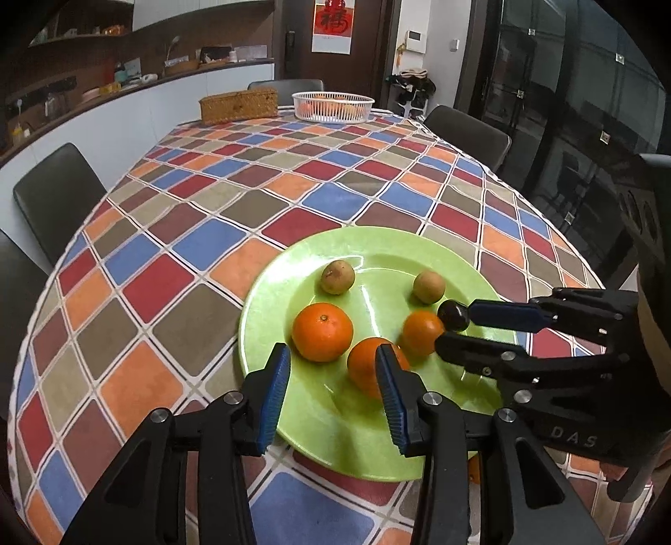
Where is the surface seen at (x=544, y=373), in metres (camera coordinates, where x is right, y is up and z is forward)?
(0.086, -0.036, 0.074)

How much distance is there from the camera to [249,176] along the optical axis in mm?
369

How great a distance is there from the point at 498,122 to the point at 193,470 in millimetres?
2028

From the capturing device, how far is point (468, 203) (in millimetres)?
370

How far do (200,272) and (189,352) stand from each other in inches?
3.42

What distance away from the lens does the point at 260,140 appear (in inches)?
19.99

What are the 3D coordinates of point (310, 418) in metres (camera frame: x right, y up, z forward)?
(-0.013, -0.078, 0.137)

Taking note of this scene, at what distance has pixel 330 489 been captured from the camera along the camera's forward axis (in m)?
0.120

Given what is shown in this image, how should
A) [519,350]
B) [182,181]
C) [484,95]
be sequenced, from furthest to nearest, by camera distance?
[484,95] > [182,181] > [519,350]

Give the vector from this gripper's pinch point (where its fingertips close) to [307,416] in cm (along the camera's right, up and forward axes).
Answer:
(-1.5, -4.3, 0.7)

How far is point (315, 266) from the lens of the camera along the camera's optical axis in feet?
0.726

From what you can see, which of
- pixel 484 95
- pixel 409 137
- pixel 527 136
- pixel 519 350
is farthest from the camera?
pixel 484 95

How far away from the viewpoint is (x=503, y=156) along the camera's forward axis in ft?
1.624

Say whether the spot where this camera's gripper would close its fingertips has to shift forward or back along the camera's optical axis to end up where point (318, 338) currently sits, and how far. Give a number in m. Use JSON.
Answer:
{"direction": "forward", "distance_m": 0.023}

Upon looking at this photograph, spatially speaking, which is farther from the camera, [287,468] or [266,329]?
[266,329]

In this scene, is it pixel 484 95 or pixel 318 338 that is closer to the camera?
pixel 318 338

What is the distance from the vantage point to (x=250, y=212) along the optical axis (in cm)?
29.8

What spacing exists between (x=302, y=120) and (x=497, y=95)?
4.921ft

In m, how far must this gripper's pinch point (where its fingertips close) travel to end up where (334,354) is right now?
0.029

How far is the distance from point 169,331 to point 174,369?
0.117ft

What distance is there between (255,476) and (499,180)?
2.267ft

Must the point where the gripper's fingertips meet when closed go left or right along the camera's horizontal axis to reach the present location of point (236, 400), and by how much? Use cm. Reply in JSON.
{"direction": "left", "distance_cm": 3.1}

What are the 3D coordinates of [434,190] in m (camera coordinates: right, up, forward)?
(0.169, 0.158, 0.385)

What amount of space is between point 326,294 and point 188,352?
0.123 m

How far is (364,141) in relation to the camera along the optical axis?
21.13 inches

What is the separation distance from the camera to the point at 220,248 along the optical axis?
25.2 centimetres
